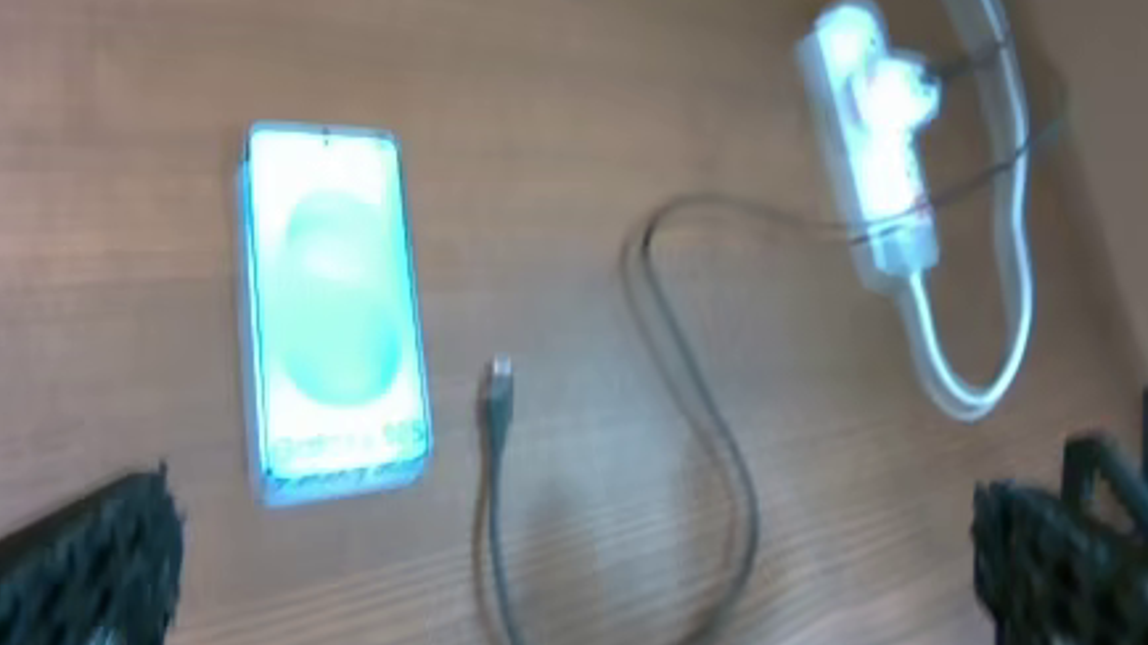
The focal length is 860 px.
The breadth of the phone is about 2.9 inches.
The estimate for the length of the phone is 6.3 inches.
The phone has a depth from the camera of 14.1 inches.
